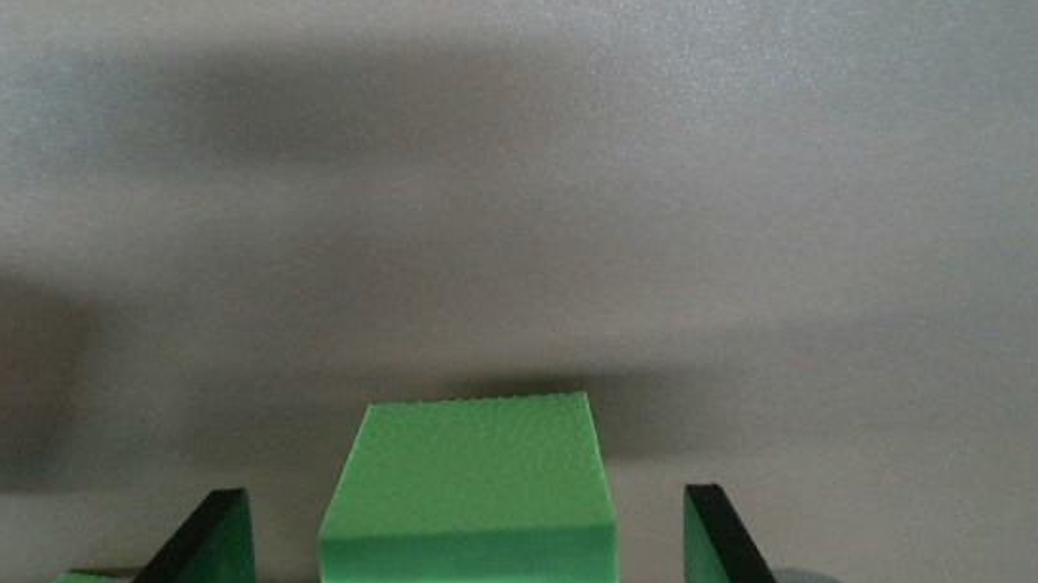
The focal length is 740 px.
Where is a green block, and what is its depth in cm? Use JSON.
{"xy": [468, 566], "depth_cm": 14.2}
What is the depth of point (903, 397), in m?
0.206
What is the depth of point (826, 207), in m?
0.194
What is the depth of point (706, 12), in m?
0.183
